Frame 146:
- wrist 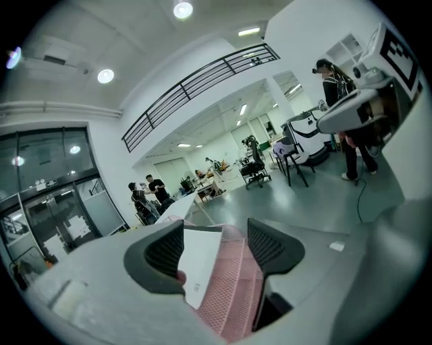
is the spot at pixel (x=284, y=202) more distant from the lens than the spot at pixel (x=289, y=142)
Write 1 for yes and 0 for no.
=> 0
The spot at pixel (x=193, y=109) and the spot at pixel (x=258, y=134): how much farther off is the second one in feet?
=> Around 9.1 ft.
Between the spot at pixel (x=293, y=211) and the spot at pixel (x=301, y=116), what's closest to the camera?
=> The spot at pixel (x=293, y=211).
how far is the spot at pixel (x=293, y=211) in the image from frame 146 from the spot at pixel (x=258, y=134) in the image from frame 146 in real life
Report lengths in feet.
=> Around 16.7 ft.
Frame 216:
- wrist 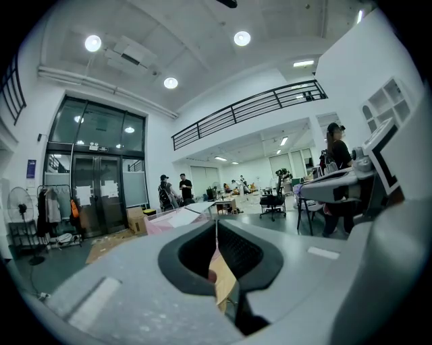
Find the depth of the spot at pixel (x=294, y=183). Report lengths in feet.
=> Around 14.3 ft.
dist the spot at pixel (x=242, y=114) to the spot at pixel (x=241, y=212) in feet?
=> Around 11.6 ft.
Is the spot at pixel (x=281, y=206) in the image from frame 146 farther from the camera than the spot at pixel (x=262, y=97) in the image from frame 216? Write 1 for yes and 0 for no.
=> 0
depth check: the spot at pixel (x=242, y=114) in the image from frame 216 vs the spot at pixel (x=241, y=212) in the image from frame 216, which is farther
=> The spot at pixel (x=241, y=212) in the image from frame 216.
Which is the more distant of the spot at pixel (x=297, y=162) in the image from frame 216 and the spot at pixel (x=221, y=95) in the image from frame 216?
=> The spot at pixel (x=297, y=162) in the image from frame 216.
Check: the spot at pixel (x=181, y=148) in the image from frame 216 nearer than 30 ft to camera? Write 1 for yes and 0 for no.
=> 1
